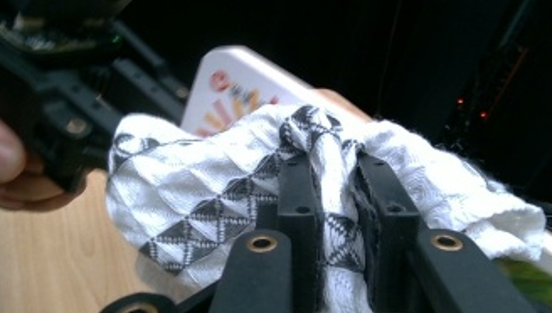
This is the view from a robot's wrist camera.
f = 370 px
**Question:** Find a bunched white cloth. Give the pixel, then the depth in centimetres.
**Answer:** <224, 184>, 9.9 centimetres

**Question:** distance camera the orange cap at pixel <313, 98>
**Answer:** There isn't an orange cap in this view.

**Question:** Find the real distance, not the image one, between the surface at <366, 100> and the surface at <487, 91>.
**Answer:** Approximately 61.6 centimetres.

